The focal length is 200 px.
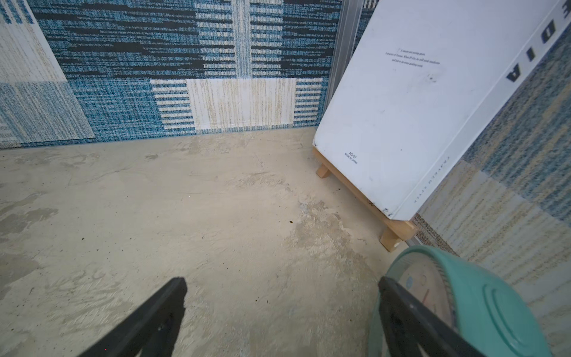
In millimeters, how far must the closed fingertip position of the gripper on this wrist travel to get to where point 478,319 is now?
98

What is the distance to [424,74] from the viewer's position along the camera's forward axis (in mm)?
203

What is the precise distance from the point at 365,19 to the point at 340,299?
0.48 metres

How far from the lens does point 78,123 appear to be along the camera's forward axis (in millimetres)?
430

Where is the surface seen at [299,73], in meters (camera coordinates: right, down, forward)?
(0.042, -0.238, 0.496)

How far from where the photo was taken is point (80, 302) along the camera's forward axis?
8.01 inches

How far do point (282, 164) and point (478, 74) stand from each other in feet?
0.96

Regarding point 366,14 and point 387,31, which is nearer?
point 387,31

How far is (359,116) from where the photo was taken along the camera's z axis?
26.3 centimetres

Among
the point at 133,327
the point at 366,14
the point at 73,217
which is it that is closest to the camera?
the point at 133,327

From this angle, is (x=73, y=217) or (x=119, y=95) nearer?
(x=73, y=217)

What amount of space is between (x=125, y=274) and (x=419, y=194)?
13.10 inches

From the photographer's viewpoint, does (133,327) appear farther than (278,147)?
No

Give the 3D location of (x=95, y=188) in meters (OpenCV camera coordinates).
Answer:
(-0.300, 0.018, 0.322)

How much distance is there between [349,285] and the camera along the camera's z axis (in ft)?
0.77

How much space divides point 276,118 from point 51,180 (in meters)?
0.45

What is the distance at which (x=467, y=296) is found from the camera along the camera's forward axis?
105 millimetres

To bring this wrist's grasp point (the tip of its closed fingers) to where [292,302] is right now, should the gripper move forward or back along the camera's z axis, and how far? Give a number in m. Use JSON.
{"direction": "forward", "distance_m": 0.121}

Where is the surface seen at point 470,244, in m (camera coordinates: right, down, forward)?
(0.255, 0.086, 0.270)

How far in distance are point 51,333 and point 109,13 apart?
0.45 m

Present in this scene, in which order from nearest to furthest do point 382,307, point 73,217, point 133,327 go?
point 133,327, point 382,307, point 73,217

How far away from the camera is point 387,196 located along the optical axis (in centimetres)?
22.0

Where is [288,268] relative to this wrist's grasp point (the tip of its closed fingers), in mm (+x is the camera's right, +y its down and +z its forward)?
(8, 53, 149)

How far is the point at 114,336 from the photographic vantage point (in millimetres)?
62

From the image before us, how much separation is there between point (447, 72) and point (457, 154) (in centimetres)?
7.2

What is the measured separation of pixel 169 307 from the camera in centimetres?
8.3

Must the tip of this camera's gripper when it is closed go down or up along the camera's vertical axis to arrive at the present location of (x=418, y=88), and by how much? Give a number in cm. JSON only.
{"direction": "up", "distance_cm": 13.5}
